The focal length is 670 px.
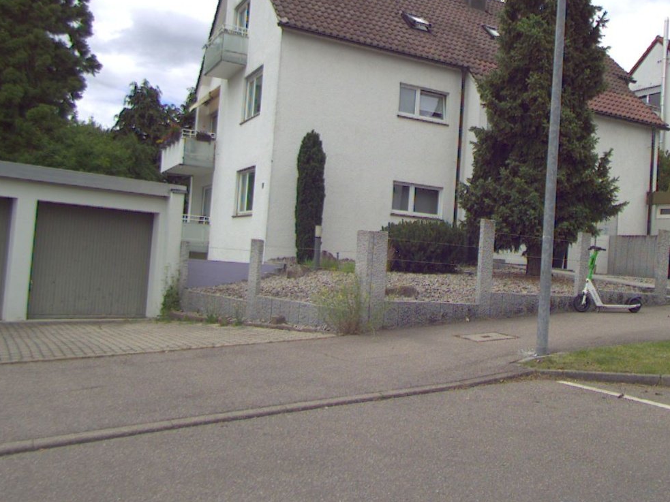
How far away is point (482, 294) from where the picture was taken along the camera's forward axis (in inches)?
436

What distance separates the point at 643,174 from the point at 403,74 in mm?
9309

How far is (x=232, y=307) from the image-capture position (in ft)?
38.8

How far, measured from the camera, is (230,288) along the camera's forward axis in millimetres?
13147

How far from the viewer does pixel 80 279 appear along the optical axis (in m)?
13.5

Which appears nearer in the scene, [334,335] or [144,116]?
[334,335]

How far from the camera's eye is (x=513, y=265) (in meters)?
16.8

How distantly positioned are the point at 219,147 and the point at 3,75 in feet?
38.6

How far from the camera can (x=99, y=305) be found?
45.3 feet

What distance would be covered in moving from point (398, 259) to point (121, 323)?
606cm

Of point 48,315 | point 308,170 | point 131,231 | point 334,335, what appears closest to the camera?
point 334,335

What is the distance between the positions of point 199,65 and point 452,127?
36.5 ft

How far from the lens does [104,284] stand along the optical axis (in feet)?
45.5

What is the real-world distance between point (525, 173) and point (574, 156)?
1.07 metres

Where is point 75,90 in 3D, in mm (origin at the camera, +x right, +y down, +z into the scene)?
(-11257, -6744, 29914)

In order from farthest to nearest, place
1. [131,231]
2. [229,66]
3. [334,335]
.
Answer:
[229,66], [131,231], [334,335]

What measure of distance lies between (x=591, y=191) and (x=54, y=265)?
1109 centimetres

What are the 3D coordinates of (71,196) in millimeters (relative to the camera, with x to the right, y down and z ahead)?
(-4982, -1009, 13111)

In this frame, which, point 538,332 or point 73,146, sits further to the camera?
point 73,146

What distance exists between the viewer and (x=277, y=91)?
17.6 meters

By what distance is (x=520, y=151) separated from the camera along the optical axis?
1405 centimetres

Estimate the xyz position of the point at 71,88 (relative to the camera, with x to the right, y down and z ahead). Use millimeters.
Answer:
(-11355, -6819, 29740)

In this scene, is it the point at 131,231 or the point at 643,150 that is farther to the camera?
the point at 643,150
